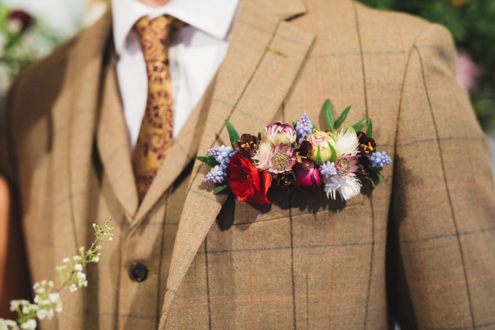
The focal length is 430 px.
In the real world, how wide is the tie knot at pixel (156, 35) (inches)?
1.7 inches
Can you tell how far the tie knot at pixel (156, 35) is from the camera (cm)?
37.5 centimeters
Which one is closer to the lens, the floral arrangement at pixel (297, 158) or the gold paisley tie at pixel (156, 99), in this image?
the floral arrangement
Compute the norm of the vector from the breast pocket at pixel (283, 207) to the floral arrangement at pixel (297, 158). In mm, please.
47 millimeters
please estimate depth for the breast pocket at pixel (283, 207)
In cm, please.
31.8 centimeters
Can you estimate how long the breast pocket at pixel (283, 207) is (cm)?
11.0 centimeters
